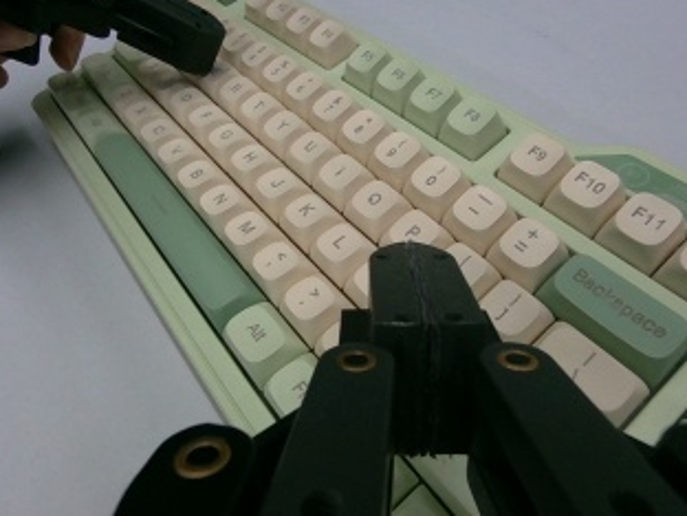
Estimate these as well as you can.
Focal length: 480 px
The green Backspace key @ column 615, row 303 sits 12.2 centimetres from the camera.
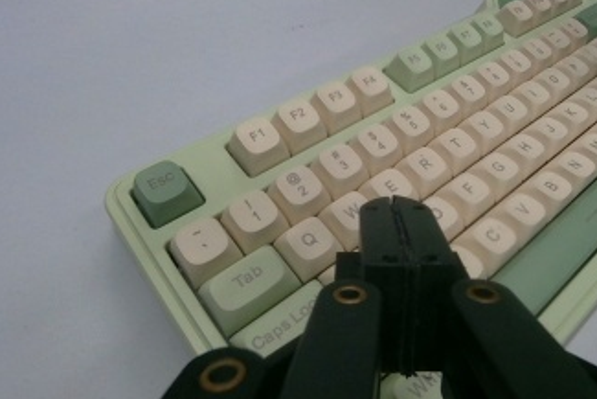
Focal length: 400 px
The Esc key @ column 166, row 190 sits 13.3 centimetres from the camera.
